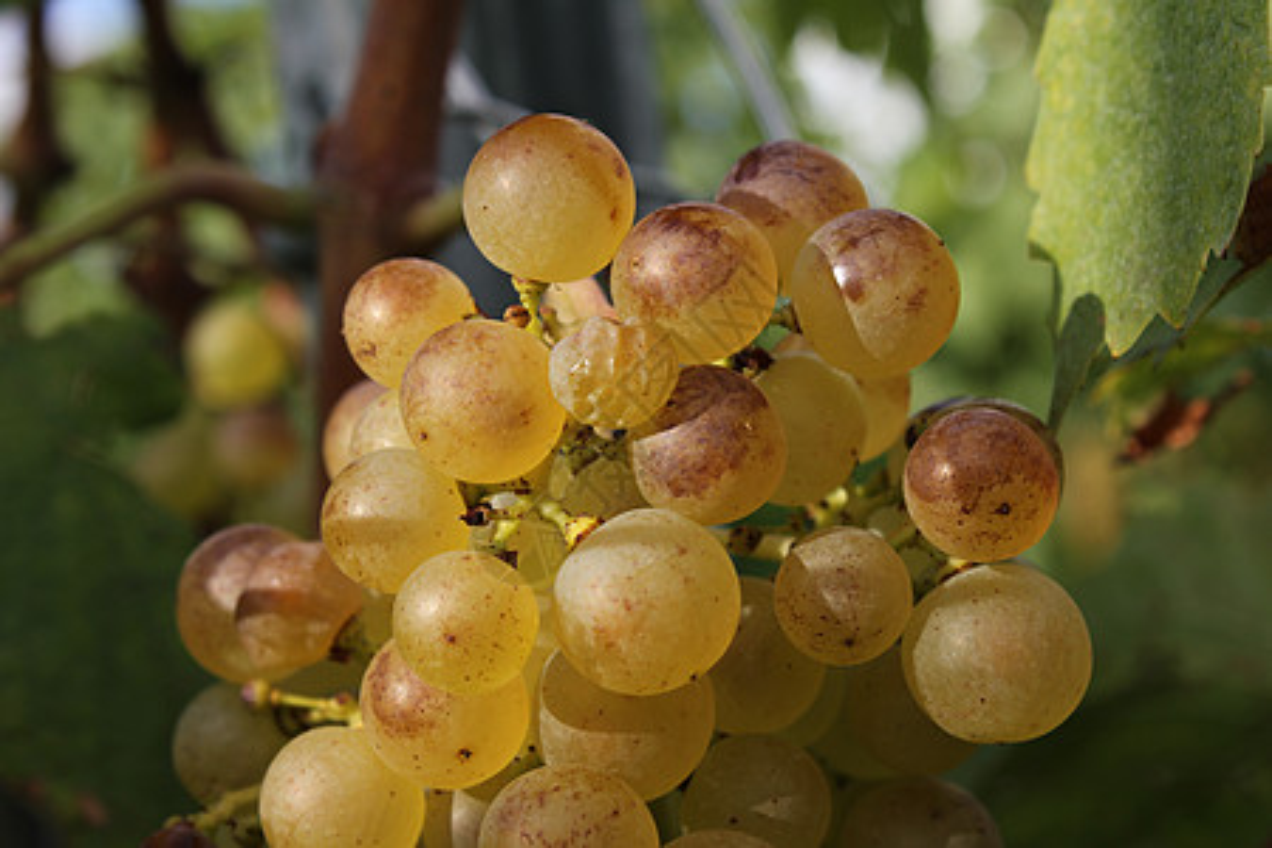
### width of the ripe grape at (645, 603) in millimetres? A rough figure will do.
About 15 mm across.

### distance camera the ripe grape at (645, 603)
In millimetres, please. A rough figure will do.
That's 169 mm.

